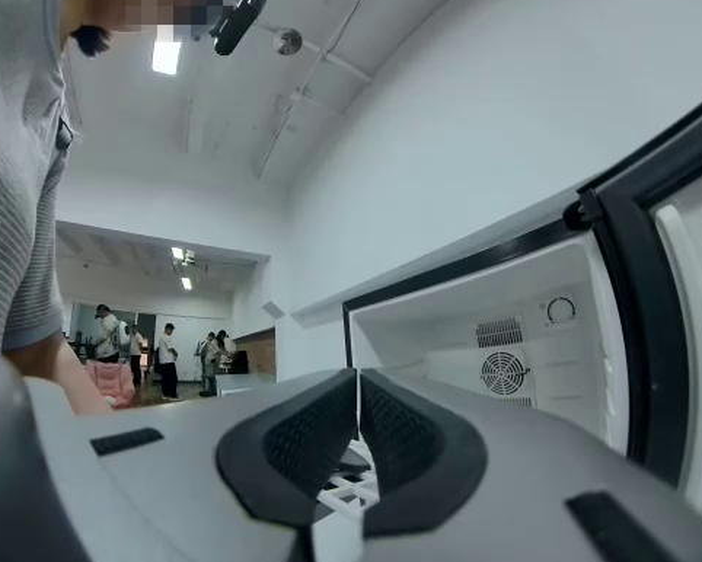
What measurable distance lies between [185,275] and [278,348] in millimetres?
3464

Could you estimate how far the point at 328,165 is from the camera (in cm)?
182.6

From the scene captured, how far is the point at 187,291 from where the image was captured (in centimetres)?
429.5

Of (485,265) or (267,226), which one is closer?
(485,265)

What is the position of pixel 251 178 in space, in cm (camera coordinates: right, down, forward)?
(-126.9, -127.7, 246.9)

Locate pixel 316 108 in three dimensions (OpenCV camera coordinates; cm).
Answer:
(-32.4, -156.6, 165.7)

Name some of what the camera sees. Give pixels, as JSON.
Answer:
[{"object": "thin shelf", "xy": [348, 488]}]

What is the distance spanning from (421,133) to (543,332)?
3.600 feet

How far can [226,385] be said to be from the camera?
7.295ft

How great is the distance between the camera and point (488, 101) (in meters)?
0.666

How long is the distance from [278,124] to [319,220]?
1139 mm

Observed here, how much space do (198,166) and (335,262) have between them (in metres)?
2.108

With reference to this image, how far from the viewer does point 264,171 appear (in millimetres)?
2411

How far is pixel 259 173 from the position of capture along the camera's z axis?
2.433 metres

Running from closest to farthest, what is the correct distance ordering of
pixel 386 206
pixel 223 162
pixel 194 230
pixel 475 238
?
pixel 475 238 < pixel 386 206 < pixel 194 230 < pixel 223 162

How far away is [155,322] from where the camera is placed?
146.97 inches

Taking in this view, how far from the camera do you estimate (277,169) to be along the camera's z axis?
2.421 m

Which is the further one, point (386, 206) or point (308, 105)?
point (308, 105)
